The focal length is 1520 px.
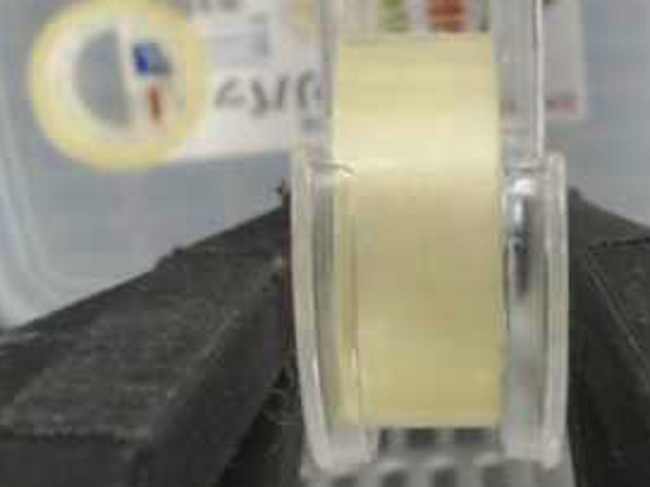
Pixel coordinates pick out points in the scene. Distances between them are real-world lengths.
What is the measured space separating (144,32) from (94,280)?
0.07m

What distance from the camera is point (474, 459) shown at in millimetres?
461

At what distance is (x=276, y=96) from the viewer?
382 mm

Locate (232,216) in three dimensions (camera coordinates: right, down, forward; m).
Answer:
(-0.023, -0.007, 0.389)

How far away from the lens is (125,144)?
15.12 inches

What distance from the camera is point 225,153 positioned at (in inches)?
15.21

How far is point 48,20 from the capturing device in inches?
15.00

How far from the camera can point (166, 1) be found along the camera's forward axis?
0.38 meters

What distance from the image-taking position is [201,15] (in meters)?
0.38

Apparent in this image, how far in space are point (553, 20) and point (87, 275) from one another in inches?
5.32

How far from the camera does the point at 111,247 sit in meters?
0.40

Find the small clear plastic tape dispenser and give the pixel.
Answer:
[424,82]

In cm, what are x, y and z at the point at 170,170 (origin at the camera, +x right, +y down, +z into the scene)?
(-3.9, -1.9, 38.9)
